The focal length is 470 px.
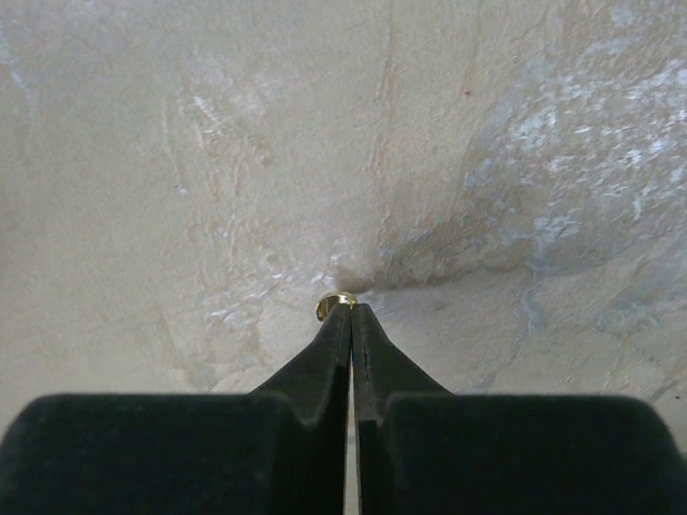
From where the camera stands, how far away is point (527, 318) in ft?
0.502

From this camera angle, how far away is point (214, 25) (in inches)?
5.11

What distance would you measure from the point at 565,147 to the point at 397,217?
0.168 feet

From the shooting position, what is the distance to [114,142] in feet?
0.500

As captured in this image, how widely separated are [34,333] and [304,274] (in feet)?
0.424

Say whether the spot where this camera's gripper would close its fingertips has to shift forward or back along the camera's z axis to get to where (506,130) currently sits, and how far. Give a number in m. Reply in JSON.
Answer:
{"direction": "back", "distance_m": 0.022}

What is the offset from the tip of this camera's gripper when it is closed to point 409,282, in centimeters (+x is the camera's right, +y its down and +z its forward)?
(2.0, -0.9, 0.6)

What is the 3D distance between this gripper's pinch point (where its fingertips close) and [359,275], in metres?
0.015

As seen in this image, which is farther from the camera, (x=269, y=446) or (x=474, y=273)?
(x=474, y=273)

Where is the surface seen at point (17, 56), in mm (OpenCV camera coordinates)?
(-100, -62, 145)

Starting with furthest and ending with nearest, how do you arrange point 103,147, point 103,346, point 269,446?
point 103,346, point 103,147, point 269,446

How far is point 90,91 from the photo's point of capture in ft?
0.479

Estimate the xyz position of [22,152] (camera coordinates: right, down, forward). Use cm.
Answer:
(-11.0, -3.6, 16.1)

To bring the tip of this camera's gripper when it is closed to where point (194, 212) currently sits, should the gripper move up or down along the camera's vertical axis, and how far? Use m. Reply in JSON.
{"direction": "up", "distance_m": 0.033}

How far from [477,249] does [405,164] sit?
35 millimetres

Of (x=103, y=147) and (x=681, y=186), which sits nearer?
(x=681, y=186)

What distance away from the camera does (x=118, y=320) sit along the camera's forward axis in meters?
0.190

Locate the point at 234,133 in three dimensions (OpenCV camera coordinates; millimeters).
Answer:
(-33, -38, 143)

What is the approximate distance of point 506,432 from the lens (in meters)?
0.032

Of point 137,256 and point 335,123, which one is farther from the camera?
point 137,256

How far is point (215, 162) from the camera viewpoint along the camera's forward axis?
149 mm

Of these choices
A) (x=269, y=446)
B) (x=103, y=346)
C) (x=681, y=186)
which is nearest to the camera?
(x=269, y=446)

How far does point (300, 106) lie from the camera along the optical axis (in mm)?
136

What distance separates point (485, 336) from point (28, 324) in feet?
0.619

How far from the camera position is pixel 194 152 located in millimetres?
149

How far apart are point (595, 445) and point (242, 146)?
132mm

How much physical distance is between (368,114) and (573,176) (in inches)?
2.38
